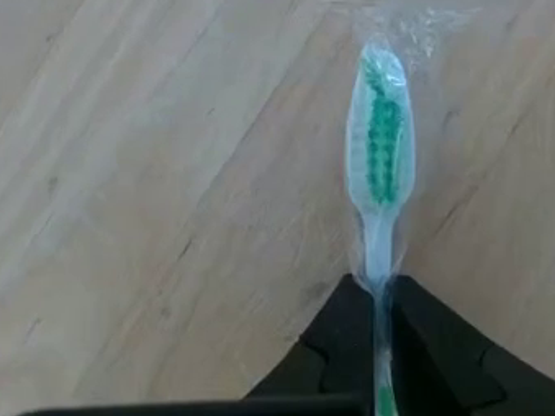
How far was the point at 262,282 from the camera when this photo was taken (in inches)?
4.29

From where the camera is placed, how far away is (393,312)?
0.089 meters

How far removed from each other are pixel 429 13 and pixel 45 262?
9.4cm

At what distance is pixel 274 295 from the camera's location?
0.356 feet

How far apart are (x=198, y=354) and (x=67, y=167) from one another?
0.156 feet

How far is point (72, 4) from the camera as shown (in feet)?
0.374

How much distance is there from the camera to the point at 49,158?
11.6 cm

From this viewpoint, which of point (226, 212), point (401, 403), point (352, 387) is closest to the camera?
point (352, 387)

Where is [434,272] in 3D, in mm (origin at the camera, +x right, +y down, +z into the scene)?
(31, 13, 103)

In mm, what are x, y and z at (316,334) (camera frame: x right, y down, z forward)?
(6, 19, 79)

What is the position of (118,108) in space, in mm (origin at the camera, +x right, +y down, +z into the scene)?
(-32, -21, 113)

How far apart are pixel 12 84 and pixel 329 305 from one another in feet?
0.269

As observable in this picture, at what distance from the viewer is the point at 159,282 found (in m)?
0.113

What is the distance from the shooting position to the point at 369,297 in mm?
93

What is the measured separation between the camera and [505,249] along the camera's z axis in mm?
100

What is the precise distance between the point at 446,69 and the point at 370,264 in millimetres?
41

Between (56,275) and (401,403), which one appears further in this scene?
(56,275)

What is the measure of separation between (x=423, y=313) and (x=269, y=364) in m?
0.038

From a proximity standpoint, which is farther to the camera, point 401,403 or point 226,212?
point 226,212

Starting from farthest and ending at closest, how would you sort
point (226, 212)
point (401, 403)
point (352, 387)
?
1. point (226, 212)
2. point (401, 403)
3. point (352, 387)

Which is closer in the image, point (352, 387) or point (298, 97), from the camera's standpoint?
point (352, 387)

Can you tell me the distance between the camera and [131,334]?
0.114m
